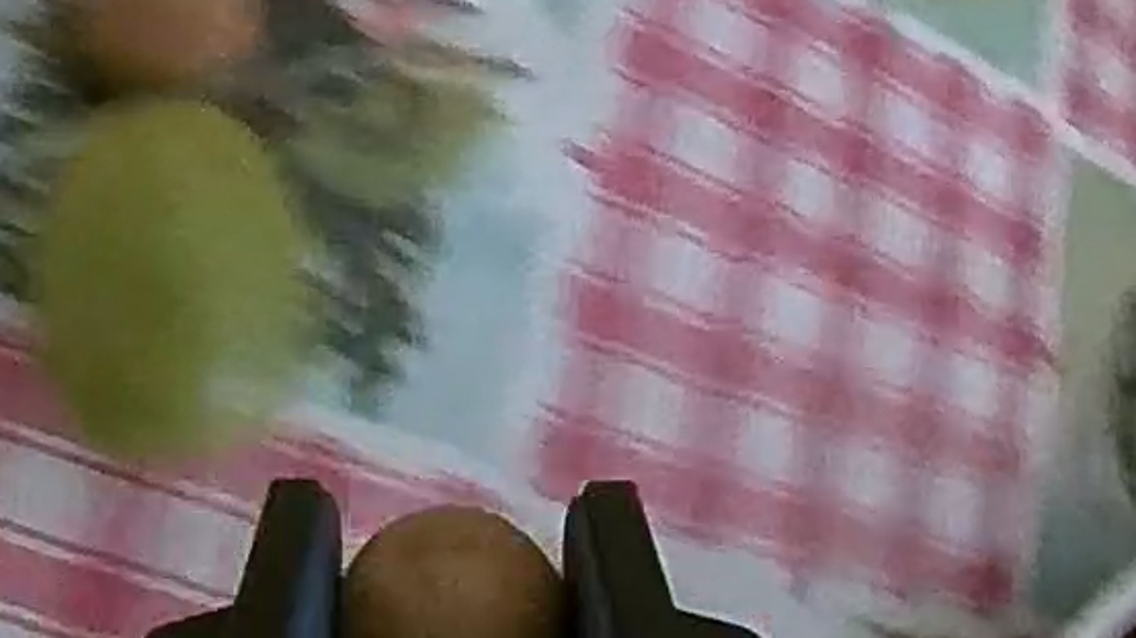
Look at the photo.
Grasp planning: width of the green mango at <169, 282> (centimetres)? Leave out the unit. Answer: 3.7
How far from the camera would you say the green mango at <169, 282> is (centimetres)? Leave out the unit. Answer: 15.8
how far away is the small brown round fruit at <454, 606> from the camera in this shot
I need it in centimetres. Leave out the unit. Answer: 10.7
